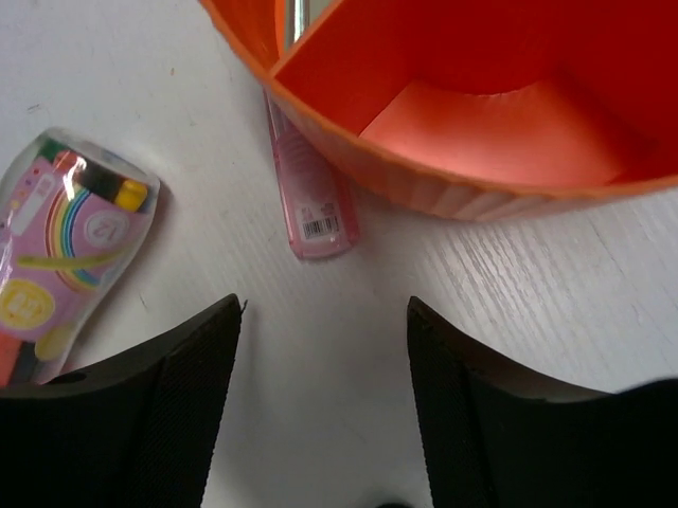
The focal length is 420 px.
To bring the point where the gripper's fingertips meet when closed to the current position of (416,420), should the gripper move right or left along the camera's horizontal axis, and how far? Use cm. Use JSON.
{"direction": "right", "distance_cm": 3.6}

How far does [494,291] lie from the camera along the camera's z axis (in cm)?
15.6

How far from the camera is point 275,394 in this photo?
0.168 meters

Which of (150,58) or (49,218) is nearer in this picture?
(49,218)

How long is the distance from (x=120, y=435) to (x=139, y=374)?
0.013m

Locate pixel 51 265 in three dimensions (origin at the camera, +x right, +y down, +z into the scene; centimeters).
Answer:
(-9.5, 0.2, 13.5)

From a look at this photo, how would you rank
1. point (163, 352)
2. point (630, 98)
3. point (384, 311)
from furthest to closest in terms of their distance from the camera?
point (384, 311) → point (630, 98) → point (163, 352)

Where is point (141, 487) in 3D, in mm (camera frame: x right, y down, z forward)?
(-37, 43, 78)

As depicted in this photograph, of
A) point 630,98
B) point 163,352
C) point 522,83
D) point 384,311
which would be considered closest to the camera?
point 163,352

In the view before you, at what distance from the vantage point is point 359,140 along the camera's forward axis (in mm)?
70

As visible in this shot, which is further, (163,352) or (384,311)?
(384,311)

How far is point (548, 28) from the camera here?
0.366ft

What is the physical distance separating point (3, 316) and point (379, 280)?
13.2cm

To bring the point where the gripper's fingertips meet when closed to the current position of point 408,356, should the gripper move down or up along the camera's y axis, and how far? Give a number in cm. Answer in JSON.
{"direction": "down", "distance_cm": 2.1}

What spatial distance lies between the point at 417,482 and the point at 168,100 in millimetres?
186

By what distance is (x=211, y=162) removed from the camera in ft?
0.564

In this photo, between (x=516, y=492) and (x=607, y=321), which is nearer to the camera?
(x=516, y=492)

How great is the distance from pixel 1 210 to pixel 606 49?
191 mm

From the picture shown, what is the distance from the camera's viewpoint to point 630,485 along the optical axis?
0.041 metres

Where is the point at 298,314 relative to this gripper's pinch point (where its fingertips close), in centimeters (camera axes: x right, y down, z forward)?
(-1.0, 0.5, 1.7)

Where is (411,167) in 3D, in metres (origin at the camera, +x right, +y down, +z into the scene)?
(0.012, -0.016, 0.070)

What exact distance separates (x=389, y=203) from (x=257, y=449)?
113mm

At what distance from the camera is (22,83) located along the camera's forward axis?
0.606 feet

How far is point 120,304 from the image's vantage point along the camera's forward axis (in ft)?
0.584

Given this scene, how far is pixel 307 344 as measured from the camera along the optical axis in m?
0.166

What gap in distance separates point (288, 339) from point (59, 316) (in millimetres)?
82

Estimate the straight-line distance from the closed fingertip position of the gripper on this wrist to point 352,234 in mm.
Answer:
29
